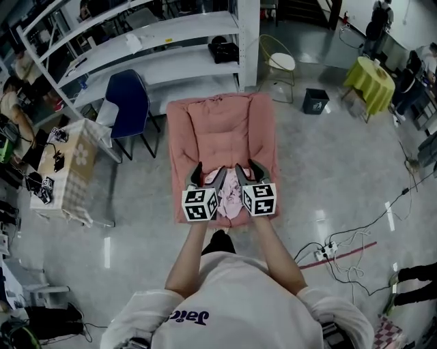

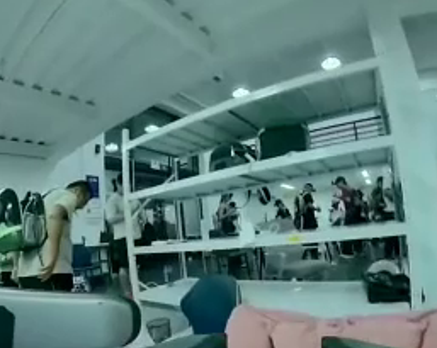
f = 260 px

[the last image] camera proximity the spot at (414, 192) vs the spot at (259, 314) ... The spot at (259, 314)
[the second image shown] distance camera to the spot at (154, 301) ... 169.6 centimeters
